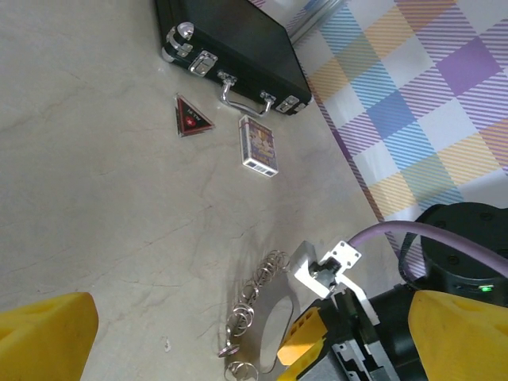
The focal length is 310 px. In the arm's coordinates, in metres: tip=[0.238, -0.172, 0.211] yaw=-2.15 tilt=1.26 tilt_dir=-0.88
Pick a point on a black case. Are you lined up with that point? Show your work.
Black case: at (225, 41)
Where the gripper would land if lowered straight down: below the image
Gap right in the image ~ 0.052 m
Gap up in the image ~ 0.413 m
Image right, in the arm's axes = (cos(yaw), sin(yaw)) = (cos(-2.15), sin(-2.15)) = (-0.547, -0.837)
Image up, in the arm's axes = (-sin(yaw), cos(yaw)) = (0.837, -0.547)
Move = gap right * image right + gap up * image up = 0.052 * (-0.547, -0.837) + 0.413 * (0.837, -0.547) = (0.317, -0.269) m
Goal = tip + move = (0.238, -0.172) + (0.317, -0.269) = (0.555, -0.441) m
Distance to move = sqrt(0.317**2 + (-0.269)**2) = 0.416 m
Lined up (within 0.02 m)? 0.416 >= 0.02, so no
